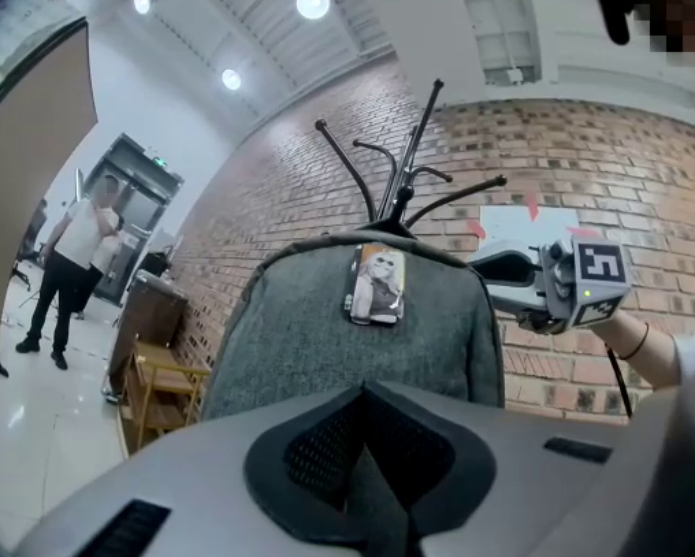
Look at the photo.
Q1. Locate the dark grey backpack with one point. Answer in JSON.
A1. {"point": [357, 346]}

